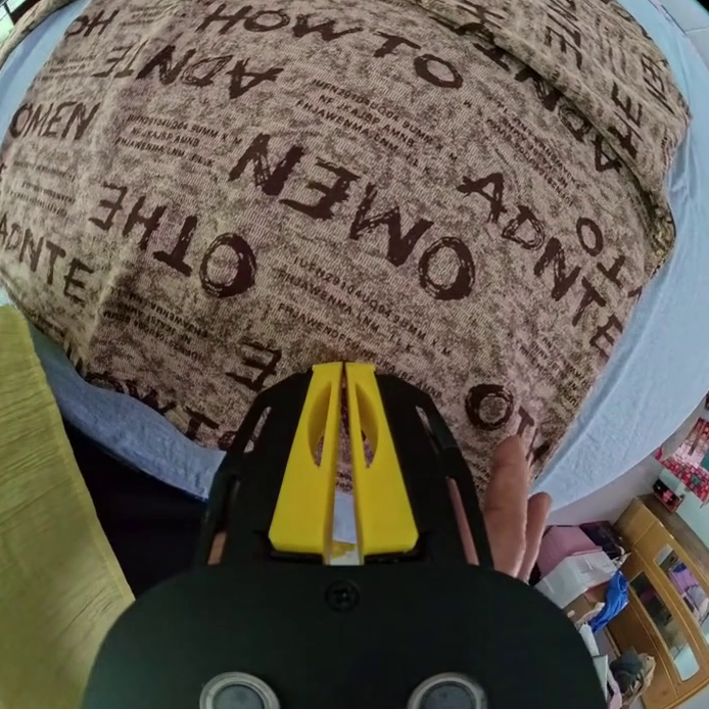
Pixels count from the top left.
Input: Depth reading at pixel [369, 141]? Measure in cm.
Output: Approx. 13.9 cm
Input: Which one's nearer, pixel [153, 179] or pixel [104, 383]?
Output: Pixel [153, 179]
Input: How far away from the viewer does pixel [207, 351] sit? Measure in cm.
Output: Approx. 17.0 cm
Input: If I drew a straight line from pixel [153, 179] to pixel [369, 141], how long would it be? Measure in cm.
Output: Approx. 13.6 cm
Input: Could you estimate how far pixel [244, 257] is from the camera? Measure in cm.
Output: Approx. 15.5 cm
